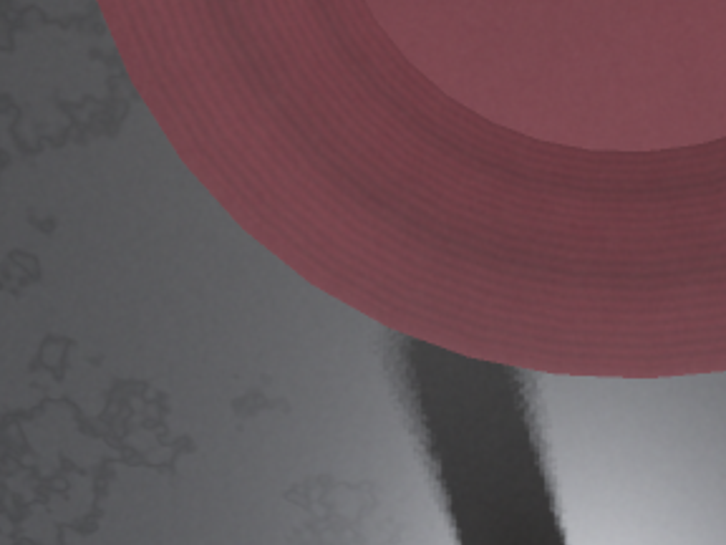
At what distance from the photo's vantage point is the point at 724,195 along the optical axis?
222 mm

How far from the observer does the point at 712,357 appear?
0.227m

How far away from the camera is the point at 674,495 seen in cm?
26.4

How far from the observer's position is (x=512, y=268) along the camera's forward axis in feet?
0.738

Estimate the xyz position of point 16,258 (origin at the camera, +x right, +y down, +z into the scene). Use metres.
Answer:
(-0.083, -0.003, 0.241)

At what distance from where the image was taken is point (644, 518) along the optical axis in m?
0.268

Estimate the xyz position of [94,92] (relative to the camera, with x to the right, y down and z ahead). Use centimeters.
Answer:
(-5.9, -4.0, 22.3)

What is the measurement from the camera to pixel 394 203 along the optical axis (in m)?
0.220

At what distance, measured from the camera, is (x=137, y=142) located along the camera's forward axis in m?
0.228

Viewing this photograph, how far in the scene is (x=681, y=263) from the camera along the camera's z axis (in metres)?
0.224

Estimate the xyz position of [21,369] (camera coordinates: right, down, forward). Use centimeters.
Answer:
(-8.7, 2.5, 25.4)

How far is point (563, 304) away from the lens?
0.743 ft
